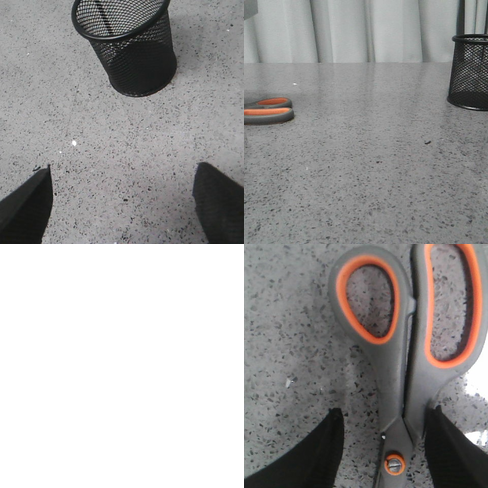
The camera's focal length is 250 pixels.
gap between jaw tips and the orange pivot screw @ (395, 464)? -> 1.1 in
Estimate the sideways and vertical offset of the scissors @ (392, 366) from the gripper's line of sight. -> 0.1 in right; 0.9 in up
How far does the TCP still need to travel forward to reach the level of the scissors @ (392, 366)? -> 0.8 in
